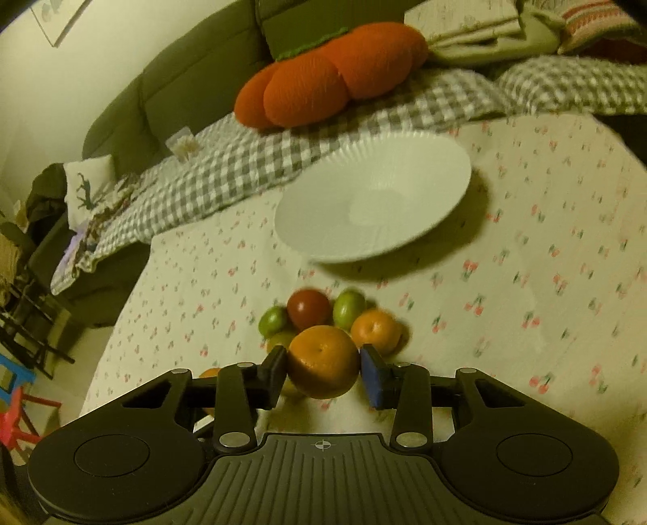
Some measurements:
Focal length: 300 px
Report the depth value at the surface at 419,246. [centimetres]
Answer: About 25.6 centimetres
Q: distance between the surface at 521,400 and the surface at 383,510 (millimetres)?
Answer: About 52 millimetres
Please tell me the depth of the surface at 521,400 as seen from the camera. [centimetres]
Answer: About 6.5 centimetres
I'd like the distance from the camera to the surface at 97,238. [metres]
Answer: About 0.763 metres
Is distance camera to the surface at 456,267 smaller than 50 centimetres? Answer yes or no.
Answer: Yes
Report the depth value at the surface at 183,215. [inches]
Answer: About 20.2 inches
